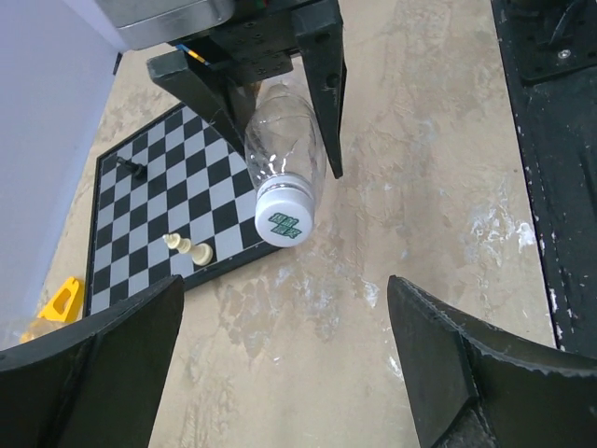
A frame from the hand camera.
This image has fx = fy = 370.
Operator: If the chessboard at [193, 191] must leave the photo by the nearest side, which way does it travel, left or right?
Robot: left
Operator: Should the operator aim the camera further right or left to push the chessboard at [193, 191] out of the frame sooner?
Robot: right
